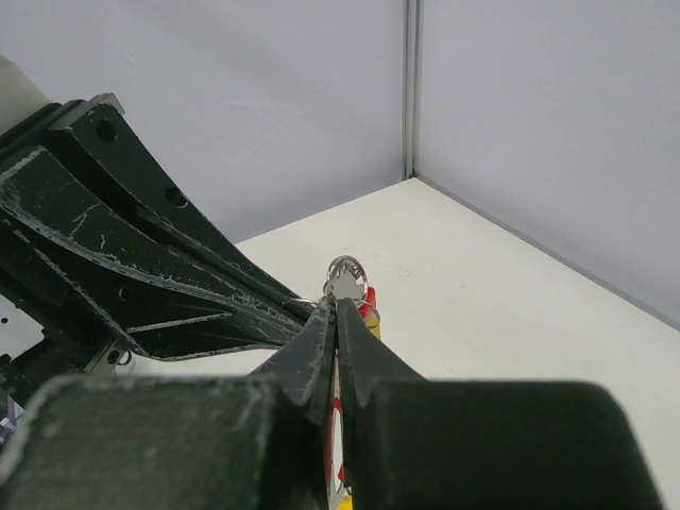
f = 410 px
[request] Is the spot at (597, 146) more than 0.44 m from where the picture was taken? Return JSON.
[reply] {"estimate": true}
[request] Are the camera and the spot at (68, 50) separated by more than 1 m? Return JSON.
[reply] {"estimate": false}
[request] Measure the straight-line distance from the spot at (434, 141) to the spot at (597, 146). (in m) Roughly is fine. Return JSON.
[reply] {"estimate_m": 0.37}
